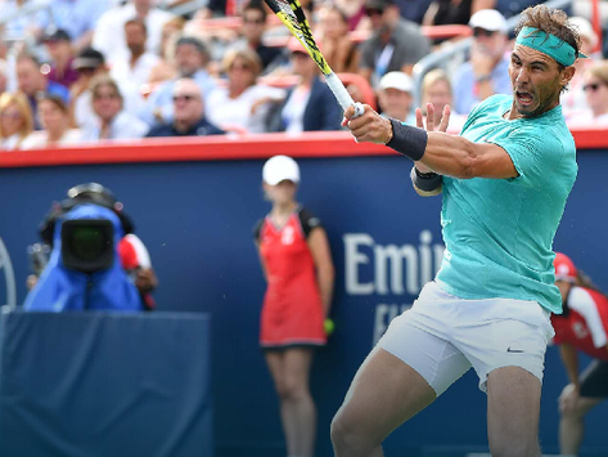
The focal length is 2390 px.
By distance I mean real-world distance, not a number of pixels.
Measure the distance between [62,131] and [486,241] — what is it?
8.94m

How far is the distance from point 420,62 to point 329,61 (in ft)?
2.53

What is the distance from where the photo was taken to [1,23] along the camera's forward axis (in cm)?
2410

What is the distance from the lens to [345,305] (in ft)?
45.8

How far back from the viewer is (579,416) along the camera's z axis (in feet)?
42.0

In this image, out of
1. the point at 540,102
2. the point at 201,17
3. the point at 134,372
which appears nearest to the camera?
the point at 540,102

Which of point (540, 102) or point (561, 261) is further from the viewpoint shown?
point (561, 261)

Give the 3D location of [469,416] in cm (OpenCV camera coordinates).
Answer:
(92, 104, 1332)

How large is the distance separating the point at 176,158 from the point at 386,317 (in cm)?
194

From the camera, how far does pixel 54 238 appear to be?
537 inches

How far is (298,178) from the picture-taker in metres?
14.1

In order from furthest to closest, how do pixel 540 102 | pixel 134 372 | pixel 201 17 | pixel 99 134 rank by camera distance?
pixel 201 17 > pixel 99 134 > pixel 134 372 > pixel 540 102

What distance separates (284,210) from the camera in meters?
14.0

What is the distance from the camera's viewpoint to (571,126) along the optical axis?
42.4ft

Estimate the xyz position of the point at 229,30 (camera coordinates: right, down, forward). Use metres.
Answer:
(-0.71, -1.88, 22.76)

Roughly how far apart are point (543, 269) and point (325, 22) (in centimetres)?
919

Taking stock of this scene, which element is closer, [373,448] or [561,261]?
[373,448]

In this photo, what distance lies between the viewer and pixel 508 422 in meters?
8.04

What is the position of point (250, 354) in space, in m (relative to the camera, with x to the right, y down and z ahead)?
(-0.33, 0.76, 14.51)

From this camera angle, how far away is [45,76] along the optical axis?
22126 millimetres

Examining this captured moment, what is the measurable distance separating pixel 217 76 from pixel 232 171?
640 cm

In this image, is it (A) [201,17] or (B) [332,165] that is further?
(A) [201,17]

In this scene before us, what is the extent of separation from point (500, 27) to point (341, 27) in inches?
60.8
